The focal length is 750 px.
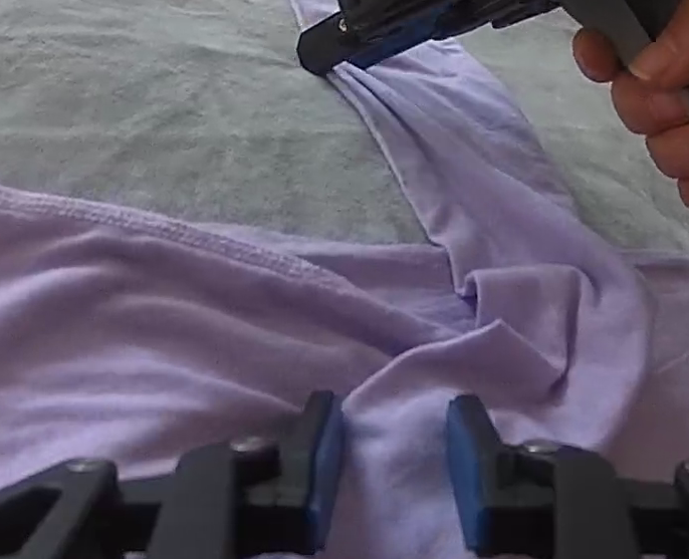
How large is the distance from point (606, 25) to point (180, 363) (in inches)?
6.46

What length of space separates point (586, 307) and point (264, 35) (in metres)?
0.173

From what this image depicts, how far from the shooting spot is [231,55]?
10.81 inches

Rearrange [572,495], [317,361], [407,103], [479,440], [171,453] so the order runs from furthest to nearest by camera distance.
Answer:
[407,103], [317,361], [171,453], [479,440], [572,495]

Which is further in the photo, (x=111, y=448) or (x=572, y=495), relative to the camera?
(x=111, y=448)

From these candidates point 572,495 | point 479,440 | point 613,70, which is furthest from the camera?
point 613,70

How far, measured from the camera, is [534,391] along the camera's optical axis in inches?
7.32

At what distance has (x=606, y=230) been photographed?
0.290 meters

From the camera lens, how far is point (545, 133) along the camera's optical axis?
0.332 metres

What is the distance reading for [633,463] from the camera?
7.45 inches

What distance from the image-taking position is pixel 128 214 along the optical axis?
0.173 meters

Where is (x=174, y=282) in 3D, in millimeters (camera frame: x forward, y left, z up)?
(169, 39, -1)

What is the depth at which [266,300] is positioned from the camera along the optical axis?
7.01 inches

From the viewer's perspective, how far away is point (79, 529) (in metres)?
0.079

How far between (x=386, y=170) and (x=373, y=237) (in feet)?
0.129

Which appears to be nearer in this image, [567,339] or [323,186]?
[567,339]

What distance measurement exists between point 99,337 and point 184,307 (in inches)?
0.85

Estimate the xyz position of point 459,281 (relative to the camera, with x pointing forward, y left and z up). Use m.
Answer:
(0.214, -0.033, -0.001)

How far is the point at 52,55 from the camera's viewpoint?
22.8 cm

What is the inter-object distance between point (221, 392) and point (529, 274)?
0.097m

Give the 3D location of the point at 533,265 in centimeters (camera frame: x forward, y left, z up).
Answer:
(21.0, -5.4, 0.4)

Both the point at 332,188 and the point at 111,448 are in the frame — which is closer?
the point at 111,448

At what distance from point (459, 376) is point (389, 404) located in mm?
20
